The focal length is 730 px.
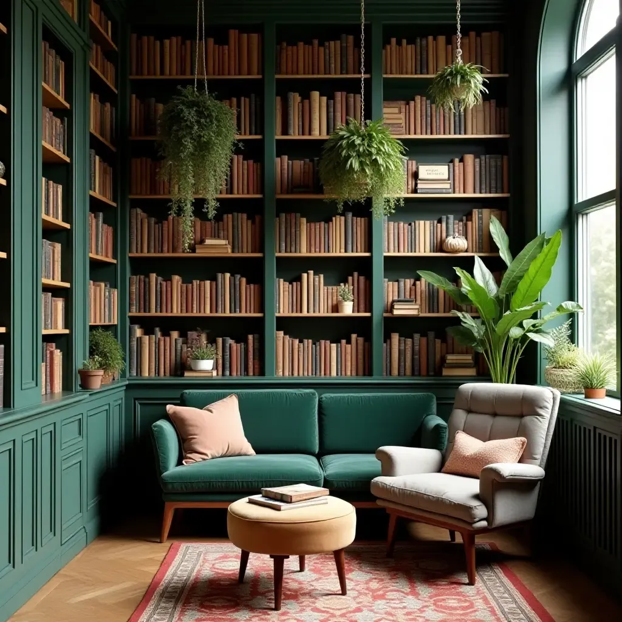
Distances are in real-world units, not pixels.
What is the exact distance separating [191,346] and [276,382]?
696 millimetres

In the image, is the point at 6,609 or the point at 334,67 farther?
the point at 334,67

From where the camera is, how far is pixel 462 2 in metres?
5.23

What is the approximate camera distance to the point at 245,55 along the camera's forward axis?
5.28 m

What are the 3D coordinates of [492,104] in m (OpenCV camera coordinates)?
(1.32, -1.51, 5.30)

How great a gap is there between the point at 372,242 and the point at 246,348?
120cm

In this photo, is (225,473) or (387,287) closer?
(225,473)

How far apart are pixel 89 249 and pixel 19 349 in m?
1.24

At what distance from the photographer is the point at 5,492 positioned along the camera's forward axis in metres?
3.27

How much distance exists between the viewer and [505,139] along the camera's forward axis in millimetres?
5375

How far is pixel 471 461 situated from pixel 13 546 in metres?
2.41

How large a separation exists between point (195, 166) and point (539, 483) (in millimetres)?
2849

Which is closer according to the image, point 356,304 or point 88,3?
point 88,3

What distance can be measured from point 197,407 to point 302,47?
2.69m

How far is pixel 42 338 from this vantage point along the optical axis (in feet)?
14.6

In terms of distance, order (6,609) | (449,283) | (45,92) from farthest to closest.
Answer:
(449,283), (45,92), (6,609)

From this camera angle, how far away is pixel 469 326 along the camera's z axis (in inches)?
190

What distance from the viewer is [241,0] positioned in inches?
205

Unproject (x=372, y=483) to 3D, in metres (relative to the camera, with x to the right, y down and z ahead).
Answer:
(0.35, 0.98, 4.14)

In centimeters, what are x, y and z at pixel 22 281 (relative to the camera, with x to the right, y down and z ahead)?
(-143, -15, 361)

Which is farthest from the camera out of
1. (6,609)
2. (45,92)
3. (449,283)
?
(449,283)

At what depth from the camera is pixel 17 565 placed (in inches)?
133

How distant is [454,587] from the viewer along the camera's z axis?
363cm
